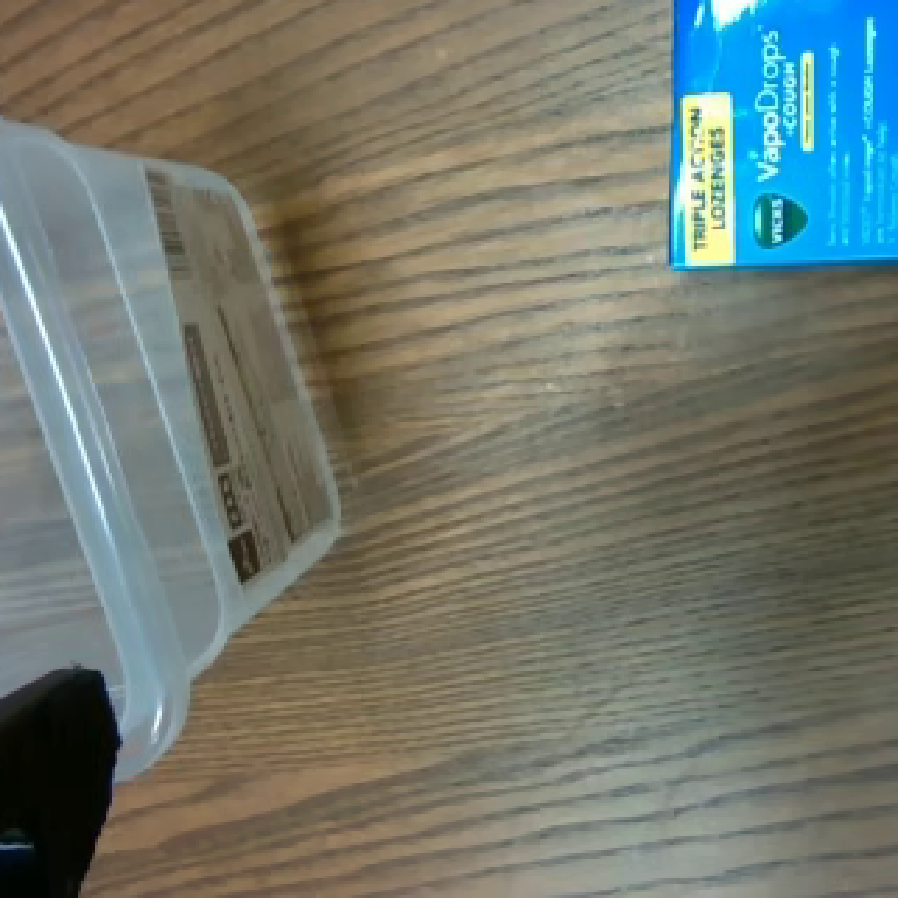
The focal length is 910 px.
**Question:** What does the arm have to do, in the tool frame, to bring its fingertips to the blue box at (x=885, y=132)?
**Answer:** In the end effector's own frame, reaching the blue box at (x=885, y=132) takes a move of 6.9 centimeters to the right, 4.3 centimeters up and 11.1 centimeters forward.

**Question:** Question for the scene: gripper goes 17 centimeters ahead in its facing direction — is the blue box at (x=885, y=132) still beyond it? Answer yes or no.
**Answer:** no

